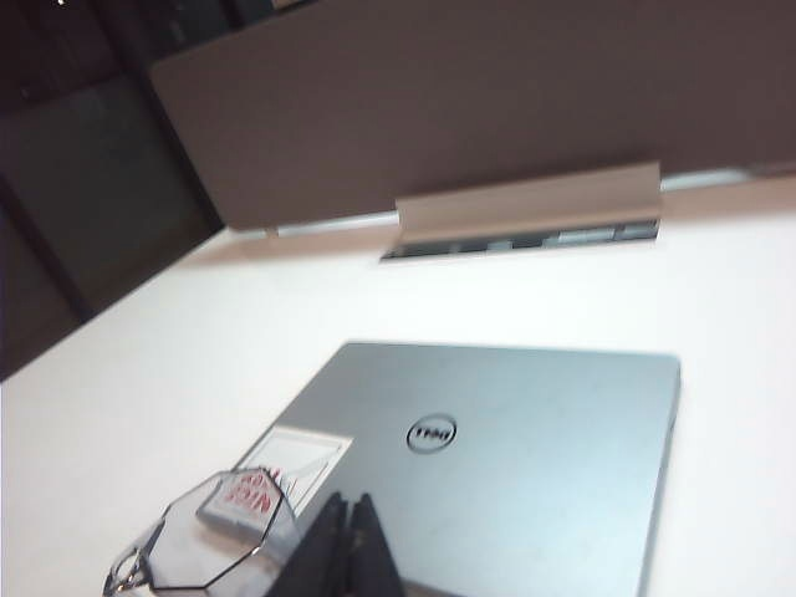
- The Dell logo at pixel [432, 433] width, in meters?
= 0.04
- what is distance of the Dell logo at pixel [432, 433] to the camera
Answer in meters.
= 0.44
